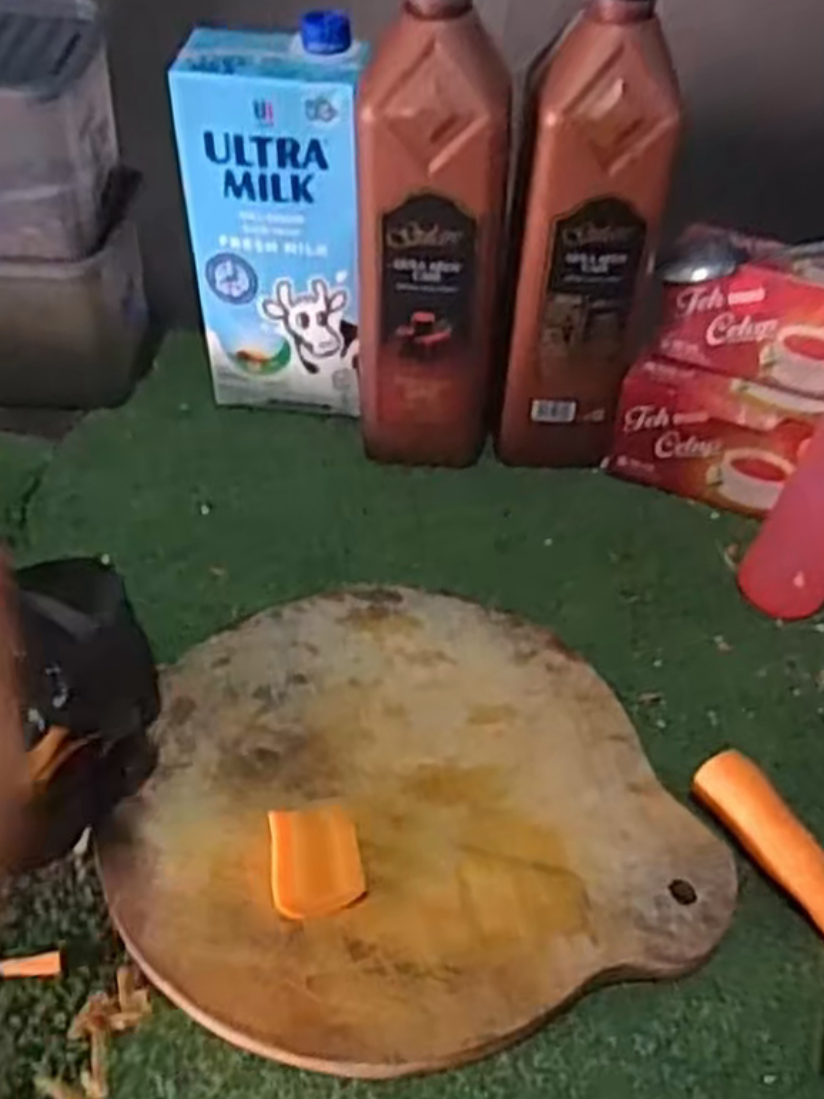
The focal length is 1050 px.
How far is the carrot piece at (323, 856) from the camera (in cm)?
42.5
